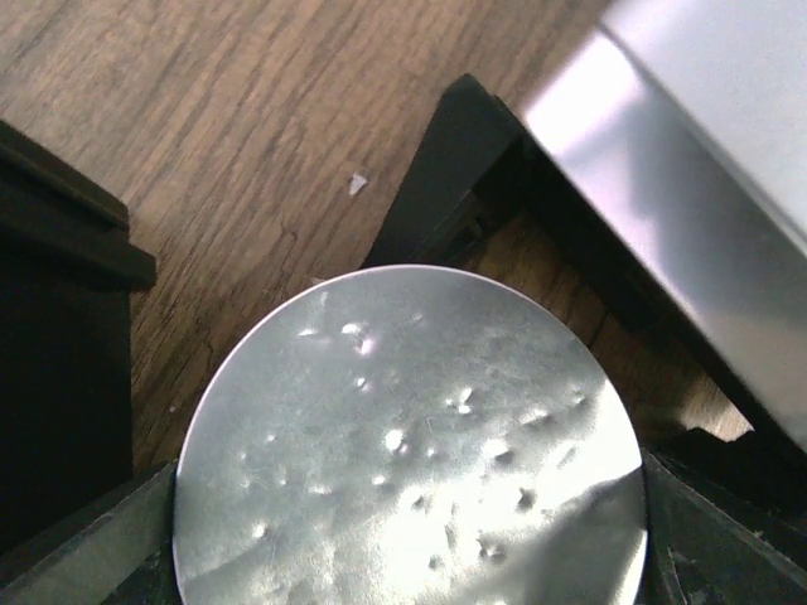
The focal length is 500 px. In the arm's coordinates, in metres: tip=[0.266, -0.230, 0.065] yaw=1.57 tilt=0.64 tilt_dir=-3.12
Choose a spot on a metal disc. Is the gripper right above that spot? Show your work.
Metal disc: at (410, 440)
Where the gripper would land: (411, 486)
Error right in the image ≈ 0.000 m
Error up in the image ≈ 0.009 m
Image right, in the arm's axes = (cos(yaw), sin(yaw)) = (cos(1.57), sin(1.57)) = (0.001, 1.000)
Image up, in the arm's axes = (-sin(yaw), cos(yaw)) = (-1.000, 0.001)
Move = error right × image right + error up × image up = 0.000 × (0.001, 1.000) + 0.009 × (-1.000, 0.001) = (-0.009, 0.000) m
Target = tip + move = (0.266, -0.230) + (-0.009, 0.000) = (0.257, -0.230) m
Length of the move = √((-0.009)² + 0.000²) = 0.009 m
Lined up (within 0.02 m)? 0.009 < 0.02, so yes
